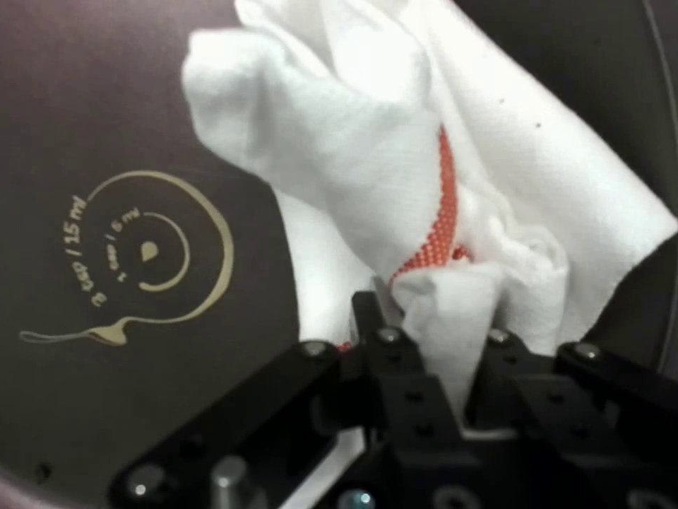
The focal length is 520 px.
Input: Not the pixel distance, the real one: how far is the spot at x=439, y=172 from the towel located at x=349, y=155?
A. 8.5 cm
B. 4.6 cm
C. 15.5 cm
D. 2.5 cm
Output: D. 2.5 cm
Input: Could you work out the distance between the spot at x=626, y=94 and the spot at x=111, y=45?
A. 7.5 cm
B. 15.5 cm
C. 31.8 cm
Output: B. 15.5 cm
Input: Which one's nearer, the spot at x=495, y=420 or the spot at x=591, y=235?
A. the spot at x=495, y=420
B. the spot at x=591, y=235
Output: A. the spot at x=495, y=420
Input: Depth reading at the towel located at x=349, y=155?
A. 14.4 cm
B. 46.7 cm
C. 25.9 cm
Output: A. 14.4 cm
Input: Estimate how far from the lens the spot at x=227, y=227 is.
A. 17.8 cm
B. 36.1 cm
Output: A. 17.8 cm
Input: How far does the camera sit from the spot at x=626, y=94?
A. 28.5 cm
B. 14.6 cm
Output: B. 14.6 cm
